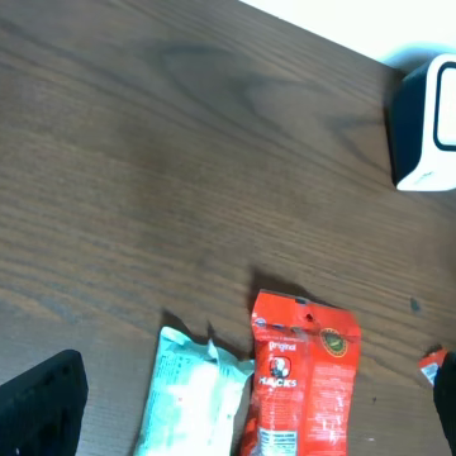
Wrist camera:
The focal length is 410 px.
Q: With col = int(2 * x / width), which index would the larger red snack packet @ (307, 331) get, column 1 or column 0?
A: column 1
Q: To pan the camera from the larger red snack packet @ (307, 331) toward the green packet @ (199, 373), which way should it not turn, right or left?
A: right
